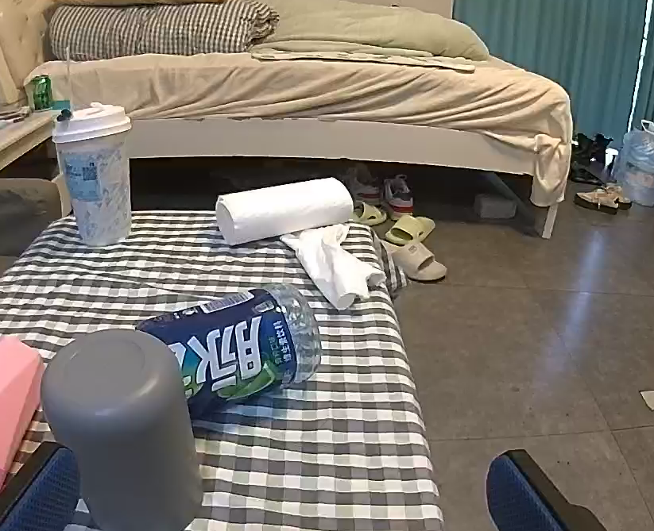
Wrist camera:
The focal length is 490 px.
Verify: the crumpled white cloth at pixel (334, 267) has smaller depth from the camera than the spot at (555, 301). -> Yes
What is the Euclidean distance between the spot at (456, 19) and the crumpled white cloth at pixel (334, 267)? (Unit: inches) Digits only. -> 118.4
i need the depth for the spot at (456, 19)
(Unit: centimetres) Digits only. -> 283.1
